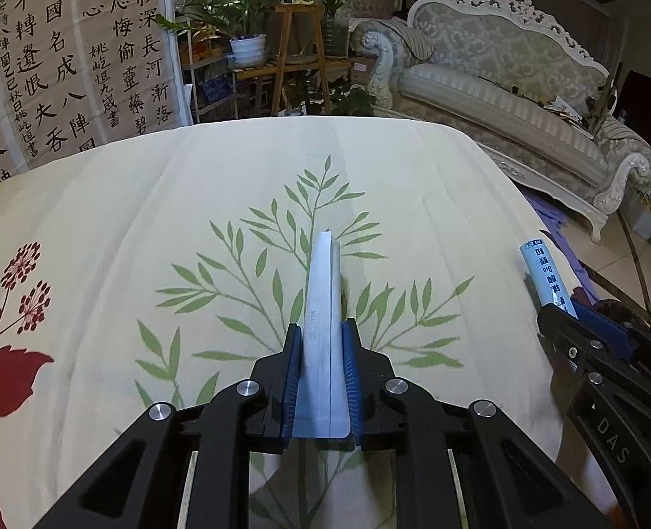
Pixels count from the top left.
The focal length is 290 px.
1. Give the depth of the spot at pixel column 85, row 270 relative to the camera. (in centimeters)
Its depth is about 14.5 cm.
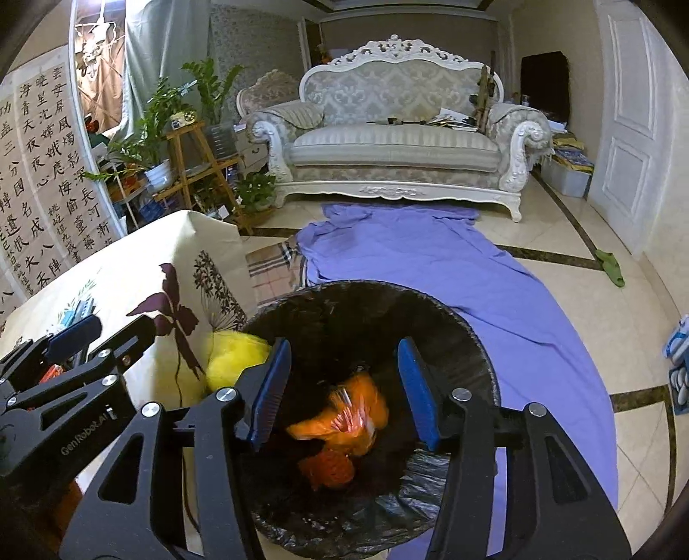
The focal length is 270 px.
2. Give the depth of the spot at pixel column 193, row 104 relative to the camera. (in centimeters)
Its depth is about 104.3 cm.
